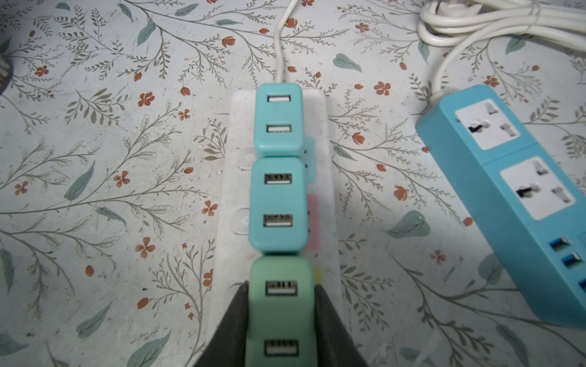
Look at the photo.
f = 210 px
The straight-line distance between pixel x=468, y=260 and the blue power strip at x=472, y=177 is 0.057 meters.
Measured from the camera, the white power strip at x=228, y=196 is 0.140 meters away.
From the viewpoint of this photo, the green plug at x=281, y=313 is 0.077 meters away.
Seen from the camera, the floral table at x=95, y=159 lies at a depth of 0.186 meters.
